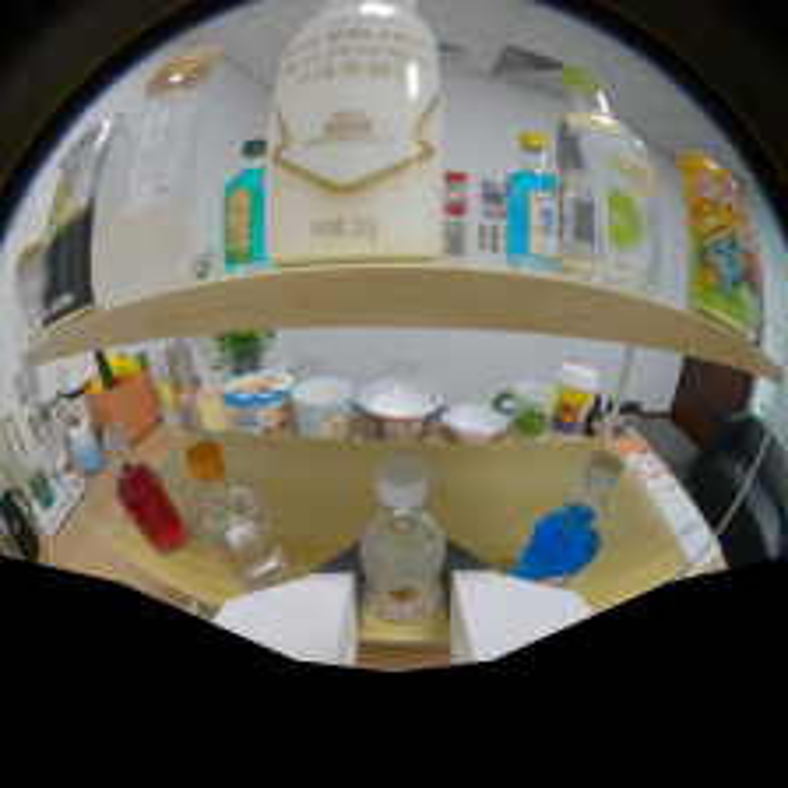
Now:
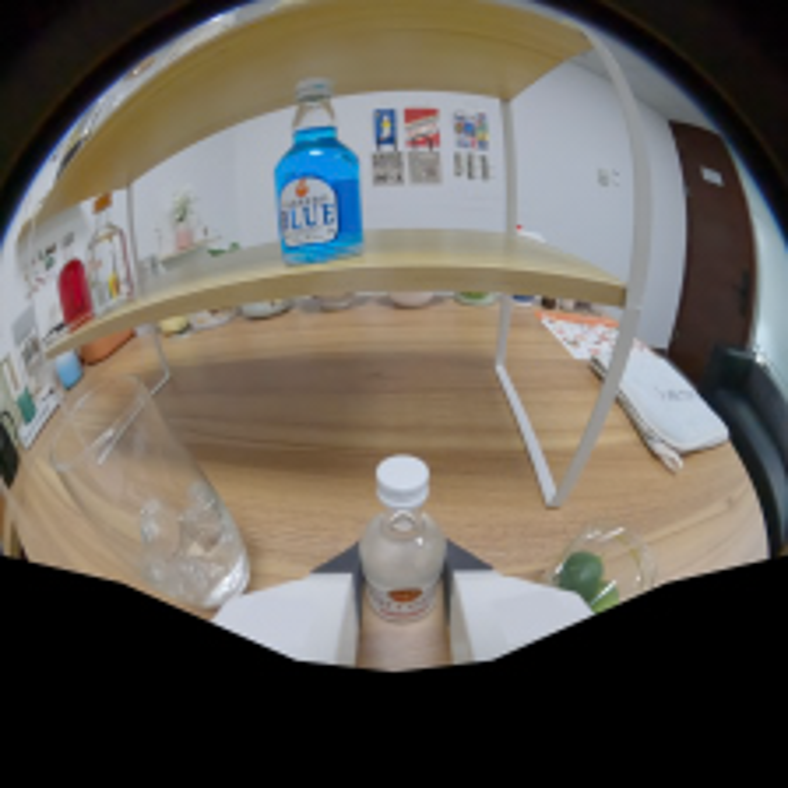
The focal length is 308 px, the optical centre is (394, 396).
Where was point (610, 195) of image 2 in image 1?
hidden
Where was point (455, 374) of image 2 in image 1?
hidden
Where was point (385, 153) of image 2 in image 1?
hidden
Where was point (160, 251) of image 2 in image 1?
hidden
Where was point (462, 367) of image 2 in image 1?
hidden
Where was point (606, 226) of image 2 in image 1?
hidden
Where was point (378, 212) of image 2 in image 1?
hidden
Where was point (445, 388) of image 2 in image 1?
hidden
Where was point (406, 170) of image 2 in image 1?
hidden
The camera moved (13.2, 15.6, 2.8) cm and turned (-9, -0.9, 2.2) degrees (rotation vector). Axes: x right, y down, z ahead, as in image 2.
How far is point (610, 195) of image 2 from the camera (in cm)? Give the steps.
In image 1: hidden, so can't triangulate
Depth: about 132.8 cm
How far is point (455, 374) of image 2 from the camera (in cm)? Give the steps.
In image 1: hidden, so can't triangulate
Depth: about 34.4 cm
